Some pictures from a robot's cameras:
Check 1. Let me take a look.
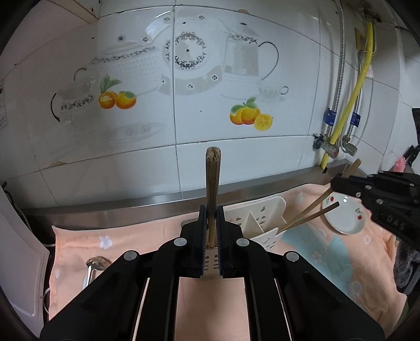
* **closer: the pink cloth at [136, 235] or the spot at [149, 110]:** The spot at [149, 110]
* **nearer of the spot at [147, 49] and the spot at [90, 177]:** The spot at [147, 49]
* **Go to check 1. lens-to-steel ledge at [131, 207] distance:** 11.5 inches
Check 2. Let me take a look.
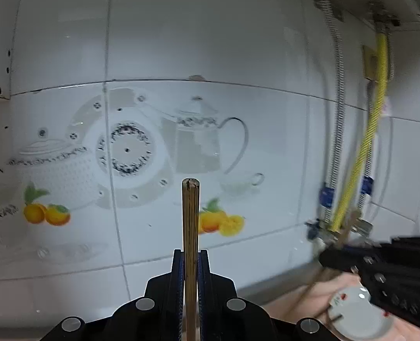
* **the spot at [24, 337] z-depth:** 8.9 inches
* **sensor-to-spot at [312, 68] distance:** 15.1 inches
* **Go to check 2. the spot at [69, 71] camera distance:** 9.0 inches
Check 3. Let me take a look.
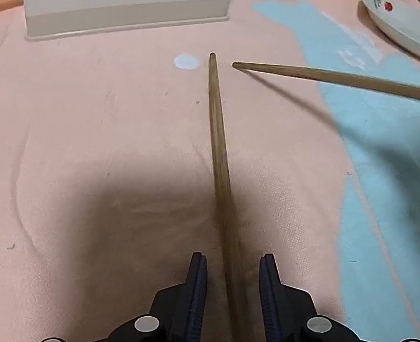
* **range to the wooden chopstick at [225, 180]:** 6.1 inches
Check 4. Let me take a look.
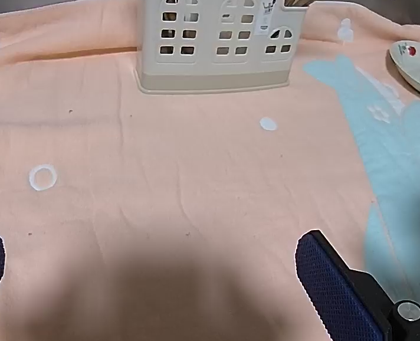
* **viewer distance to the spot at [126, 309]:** 8.6 inches
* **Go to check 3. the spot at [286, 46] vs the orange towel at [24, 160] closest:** The orange towel at [24, 160]
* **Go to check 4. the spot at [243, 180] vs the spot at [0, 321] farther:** The spot at [243, 180]
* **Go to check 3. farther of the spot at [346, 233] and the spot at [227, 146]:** The spot at [227, 146]
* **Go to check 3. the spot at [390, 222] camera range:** 6.1 inches
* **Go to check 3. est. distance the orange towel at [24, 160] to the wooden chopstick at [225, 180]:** 4.1 inches
